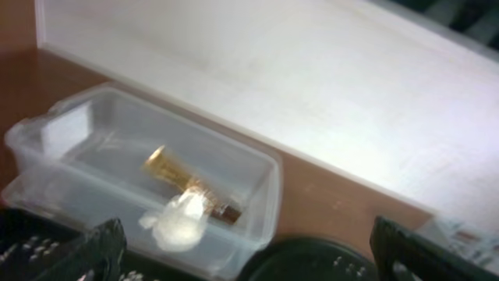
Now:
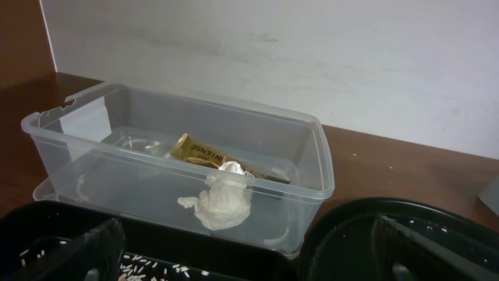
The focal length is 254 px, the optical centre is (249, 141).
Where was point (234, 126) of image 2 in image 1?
[204, 151]
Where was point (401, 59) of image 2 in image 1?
[366, 113]
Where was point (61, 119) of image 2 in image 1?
[42, 129]
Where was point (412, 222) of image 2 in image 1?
[335, 263]
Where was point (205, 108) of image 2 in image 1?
[181, 131]
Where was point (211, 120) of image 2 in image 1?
[185, 142]
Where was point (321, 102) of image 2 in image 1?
[290, 133]
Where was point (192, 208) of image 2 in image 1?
[150, 230]
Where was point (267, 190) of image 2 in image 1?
[215, 234]
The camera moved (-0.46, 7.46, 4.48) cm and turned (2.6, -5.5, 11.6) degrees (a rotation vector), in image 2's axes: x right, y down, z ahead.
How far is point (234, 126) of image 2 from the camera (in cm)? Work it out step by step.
In image 1: (204, 151)
Lens distortion: small
With the camera's turn undone = (204, 151) rotated by (-2.6, 5.5, -11.6) degrees = (233, 169)
Disparity in y = 169 - 126 = 43 px
Pixels from centre = 169 - 141 = 28 px
Depth = (focal length * move down - pixels from centre * move ahead) / disparity = (254 * 7.46 - 28 * 4.48) / 43 = (1894.84 - 125.44) / 43 = 1769.4 / 43 = 41.1 cm
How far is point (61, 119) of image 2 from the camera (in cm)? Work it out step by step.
In image 1: (42, 129)
Lens distortion: small
With the camera's turn undone = (42, 129) rotated by (-2.6, 5.5, -11.6) degrees = (82, 178)
Disparity in y = 178 - 119 = 59 px
Pixels from centre = 178 - 141 = 37 px
Depth = (focal length * move down - pixels from centre * move ahead) / disparity = (254 * 7.46 - 37 * 4.48) / 59 = (1894.84 - 165.76) / 59 = 1729.08 / 59 = 29.3 cm
